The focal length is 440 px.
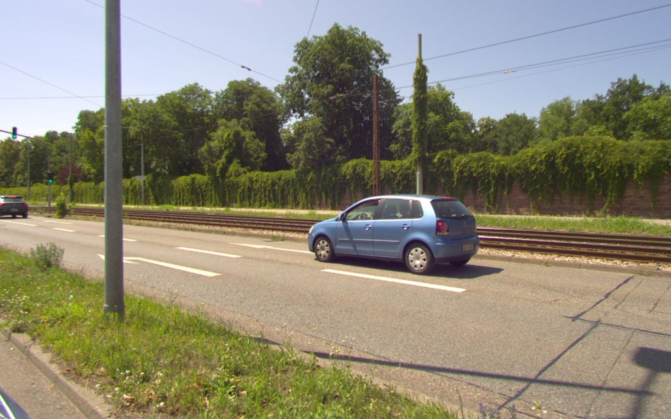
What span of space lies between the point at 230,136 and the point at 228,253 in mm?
30559

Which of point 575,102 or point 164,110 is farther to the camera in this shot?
point 575,102

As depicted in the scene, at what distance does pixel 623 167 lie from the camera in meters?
18.8

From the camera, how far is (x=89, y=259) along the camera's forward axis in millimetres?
10458

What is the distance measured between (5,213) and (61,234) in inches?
625

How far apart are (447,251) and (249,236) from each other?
32.1ft

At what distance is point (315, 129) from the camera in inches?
1239

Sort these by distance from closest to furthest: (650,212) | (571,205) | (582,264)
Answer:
(582,264)
(650,212)
(571,205)

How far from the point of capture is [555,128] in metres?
61.9

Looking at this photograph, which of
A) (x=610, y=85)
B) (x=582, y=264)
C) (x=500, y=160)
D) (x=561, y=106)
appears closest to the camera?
(x=582, y=264)

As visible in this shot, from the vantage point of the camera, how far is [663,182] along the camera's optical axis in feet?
59.5

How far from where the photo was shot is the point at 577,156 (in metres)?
20.0

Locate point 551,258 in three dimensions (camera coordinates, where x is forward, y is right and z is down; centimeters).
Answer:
(893, 441, 98)

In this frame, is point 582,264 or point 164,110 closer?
point 582,264

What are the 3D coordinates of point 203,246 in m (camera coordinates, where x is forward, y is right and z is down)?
(12.87, -3.76, 1.02)

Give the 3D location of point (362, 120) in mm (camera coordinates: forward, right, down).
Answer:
(34531, 2139, -6846)

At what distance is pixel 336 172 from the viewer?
30.6 meters

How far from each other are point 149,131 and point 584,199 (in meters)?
42.5

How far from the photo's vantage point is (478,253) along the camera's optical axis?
23.4ft

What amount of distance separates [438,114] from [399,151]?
3999mm

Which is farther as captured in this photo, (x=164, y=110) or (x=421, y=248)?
(x=164, y=110)

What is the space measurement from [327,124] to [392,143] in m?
5.90

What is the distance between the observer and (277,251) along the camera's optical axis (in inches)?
458
